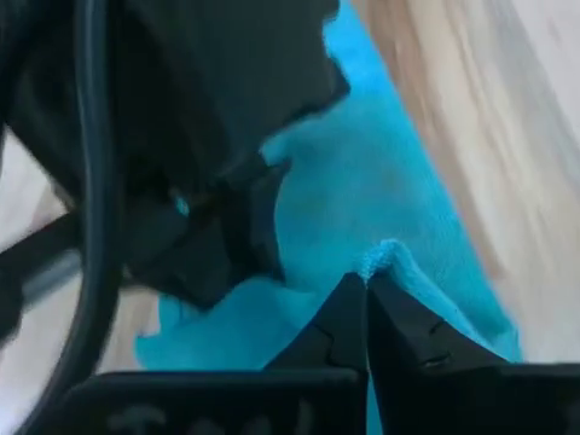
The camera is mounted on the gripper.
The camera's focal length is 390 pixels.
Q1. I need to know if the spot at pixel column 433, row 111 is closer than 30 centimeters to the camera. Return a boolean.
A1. true

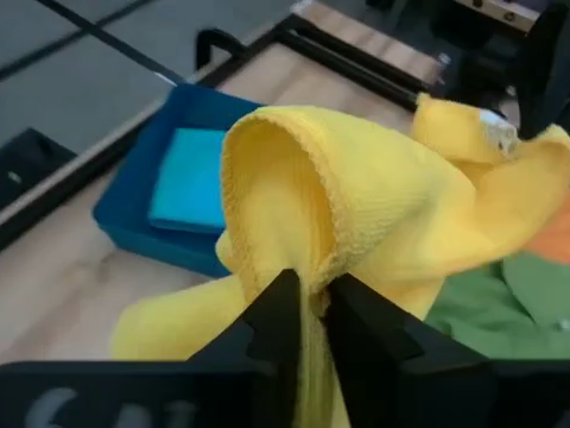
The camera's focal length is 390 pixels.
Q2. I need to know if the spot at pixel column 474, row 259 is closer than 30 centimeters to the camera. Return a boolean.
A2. true

